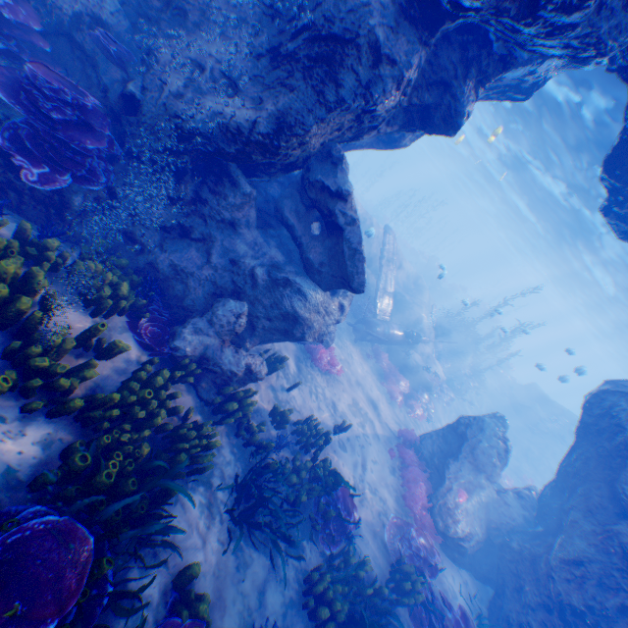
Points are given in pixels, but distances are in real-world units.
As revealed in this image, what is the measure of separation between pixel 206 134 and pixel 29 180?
9.36ft

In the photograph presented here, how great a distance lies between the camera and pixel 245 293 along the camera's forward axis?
736 cm

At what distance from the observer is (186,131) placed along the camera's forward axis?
5.55m

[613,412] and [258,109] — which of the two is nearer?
[258,109]

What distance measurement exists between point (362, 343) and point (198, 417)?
12555mm

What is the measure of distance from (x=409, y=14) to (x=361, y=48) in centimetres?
100

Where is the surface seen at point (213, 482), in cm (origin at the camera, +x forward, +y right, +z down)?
(608, -195, 326)

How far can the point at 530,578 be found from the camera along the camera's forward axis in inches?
361

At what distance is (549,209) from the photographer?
24.4m

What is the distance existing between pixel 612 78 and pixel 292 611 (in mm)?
17113

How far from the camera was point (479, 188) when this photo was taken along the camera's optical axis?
42.2 m

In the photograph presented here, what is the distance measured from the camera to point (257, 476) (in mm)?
7211

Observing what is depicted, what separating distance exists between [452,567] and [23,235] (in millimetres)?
14053

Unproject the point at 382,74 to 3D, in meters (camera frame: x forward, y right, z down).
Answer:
(5.42, 1.18, -4.14)

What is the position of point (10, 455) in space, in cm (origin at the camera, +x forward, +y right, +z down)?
(362, -350, 164)

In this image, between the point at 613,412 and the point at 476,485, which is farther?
the point at 476,485

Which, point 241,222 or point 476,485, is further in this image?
point 476,485

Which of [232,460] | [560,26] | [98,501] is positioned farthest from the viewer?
[232,460]

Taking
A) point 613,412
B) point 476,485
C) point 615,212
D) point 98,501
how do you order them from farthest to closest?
1. point 476,485
2. point 613,412
3. point 615,212
4. point 98,501

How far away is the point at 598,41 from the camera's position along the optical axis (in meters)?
4.65

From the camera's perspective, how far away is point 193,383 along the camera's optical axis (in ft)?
21.6

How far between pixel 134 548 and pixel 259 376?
3.73m

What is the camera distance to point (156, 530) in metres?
3.91
